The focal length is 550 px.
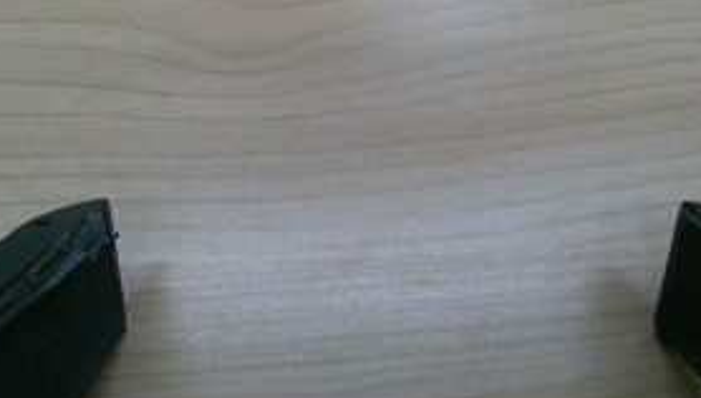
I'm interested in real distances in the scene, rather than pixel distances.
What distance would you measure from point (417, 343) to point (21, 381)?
0.206 feet

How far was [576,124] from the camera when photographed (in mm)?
120

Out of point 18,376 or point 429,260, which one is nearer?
point 18,376

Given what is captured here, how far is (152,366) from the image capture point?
97 mm

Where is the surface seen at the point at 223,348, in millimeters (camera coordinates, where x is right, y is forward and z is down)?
(-23, 98, 27)

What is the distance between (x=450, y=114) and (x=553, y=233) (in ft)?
0.109

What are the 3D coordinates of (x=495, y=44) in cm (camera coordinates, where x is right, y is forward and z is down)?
(3.4, 12.9, -3.6)

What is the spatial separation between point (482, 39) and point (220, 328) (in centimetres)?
8.7

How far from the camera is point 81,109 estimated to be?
0.395 ft

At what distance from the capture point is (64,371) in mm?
72

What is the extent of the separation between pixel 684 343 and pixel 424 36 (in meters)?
0.082

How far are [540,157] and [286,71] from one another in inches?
2.32

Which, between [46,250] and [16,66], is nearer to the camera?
[46,250]

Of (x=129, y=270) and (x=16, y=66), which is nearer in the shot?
(x=129, y=270)

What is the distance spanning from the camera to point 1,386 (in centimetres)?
6.0

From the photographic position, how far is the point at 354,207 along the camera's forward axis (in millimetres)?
111

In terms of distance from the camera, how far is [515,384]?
9.6 centimetres

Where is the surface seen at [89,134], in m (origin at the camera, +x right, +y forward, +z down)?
(-0.057, 0.118, -0.014)

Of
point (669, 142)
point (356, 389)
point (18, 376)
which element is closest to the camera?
point (18, 376)

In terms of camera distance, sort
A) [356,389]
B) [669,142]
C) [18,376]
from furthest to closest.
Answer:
1. [669,142]
2. [356,389]
3. [18,376]

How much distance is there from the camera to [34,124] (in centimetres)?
11.9

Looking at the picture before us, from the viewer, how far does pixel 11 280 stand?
6.4 cm
